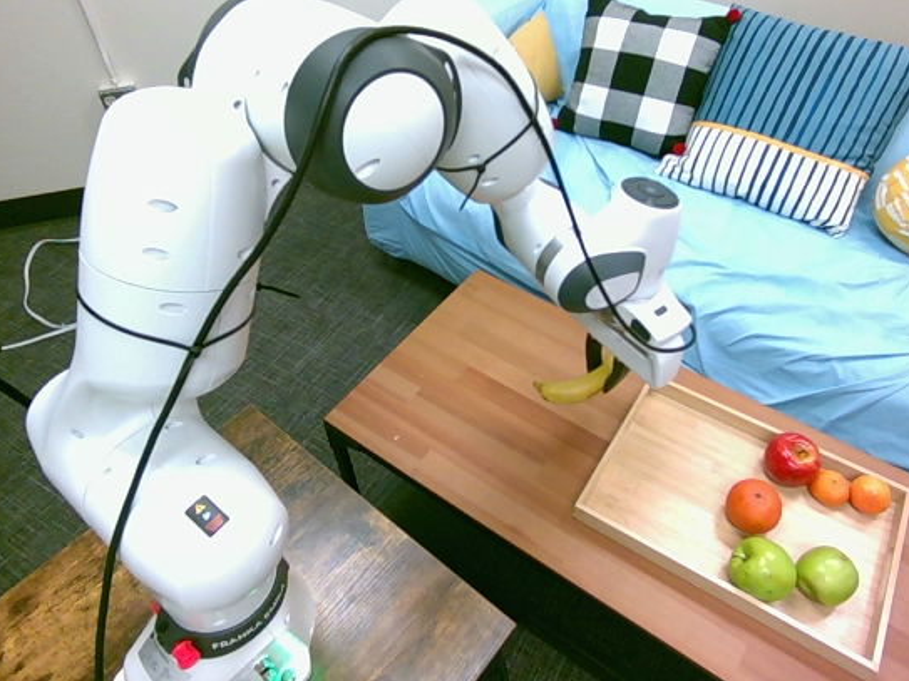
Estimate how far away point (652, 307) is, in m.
0.835
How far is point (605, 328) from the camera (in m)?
0.918
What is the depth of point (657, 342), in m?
0.821
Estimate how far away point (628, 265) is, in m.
0.742
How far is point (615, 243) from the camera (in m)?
0.740
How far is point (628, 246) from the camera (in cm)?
74.7
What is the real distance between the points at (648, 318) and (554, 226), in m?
0.172
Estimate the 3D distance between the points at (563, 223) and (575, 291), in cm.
8.5
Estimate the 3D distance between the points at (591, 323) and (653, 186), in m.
0.236
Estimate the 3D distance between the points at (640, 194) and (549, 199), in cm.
10.5
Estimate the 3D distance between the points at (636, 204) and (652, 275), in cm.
10.4
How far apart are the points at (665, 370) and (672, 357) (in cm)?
2.0
